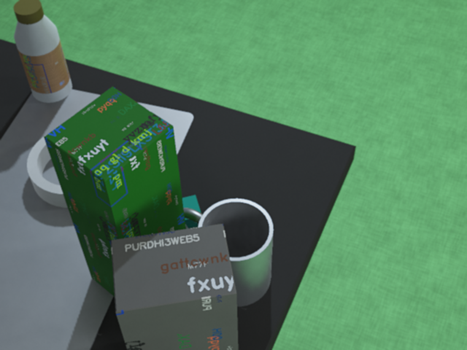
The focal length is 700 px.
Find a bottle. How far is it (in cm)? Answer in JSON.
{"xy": [41, 52], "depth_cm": 78.0}
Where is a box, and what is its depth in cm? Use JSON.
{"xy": [176, 290], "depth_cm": 49.2}
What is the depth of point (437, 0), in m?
2.006
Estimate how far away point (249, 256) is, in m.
0.604
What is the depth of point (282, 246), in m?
0.708
